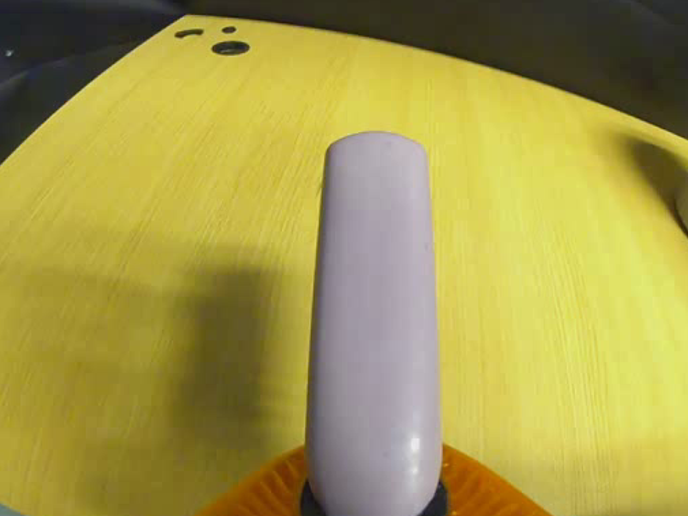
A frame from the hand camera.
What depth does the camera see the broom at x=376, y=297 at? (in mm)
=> 122 mm
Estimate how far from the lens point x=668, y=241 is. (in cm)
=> 41 cm
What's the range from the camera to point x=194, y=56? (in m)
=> 0.52 m
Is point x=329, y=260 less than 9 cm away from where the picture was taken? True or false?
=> False
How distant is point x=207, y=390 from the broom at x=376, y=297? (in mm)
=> 183 mm
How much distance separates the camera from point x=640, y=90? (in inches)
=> 22 in
